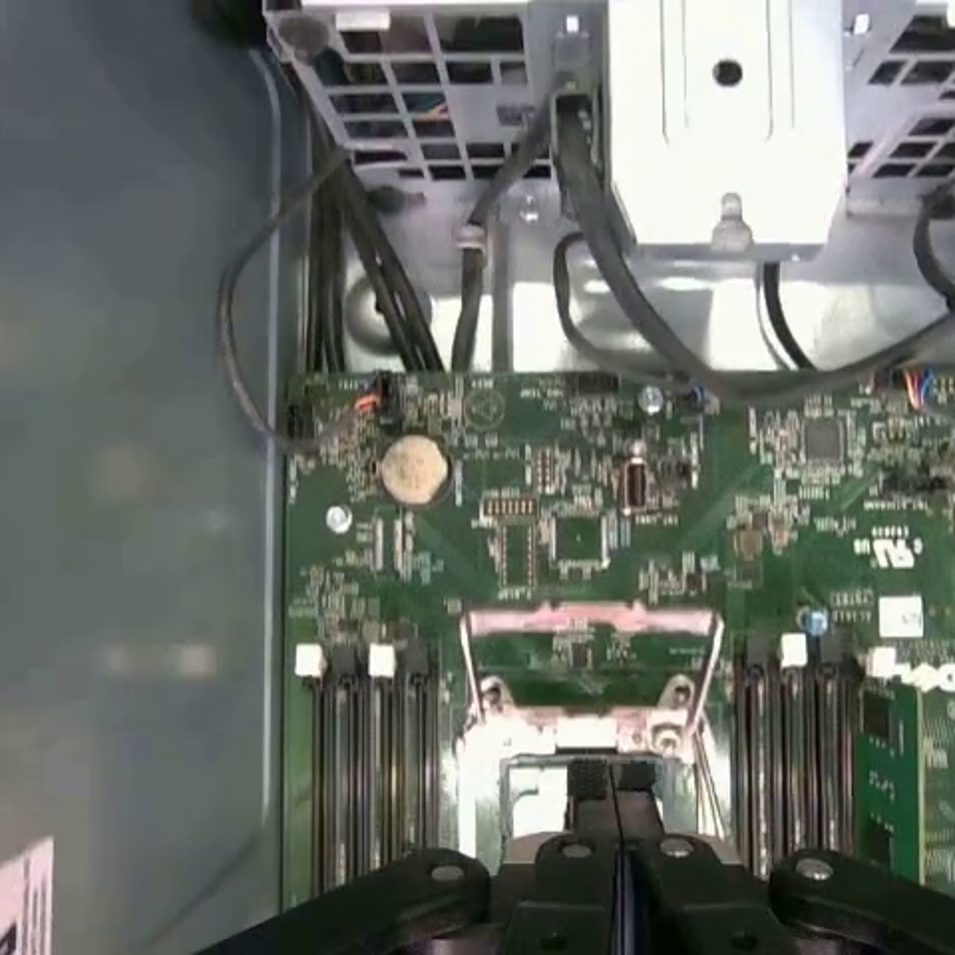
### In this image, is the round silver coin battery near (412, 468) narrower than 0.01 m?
No.

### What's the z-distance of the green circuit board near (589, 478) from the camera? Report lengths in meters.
Roughly 0.238 m.

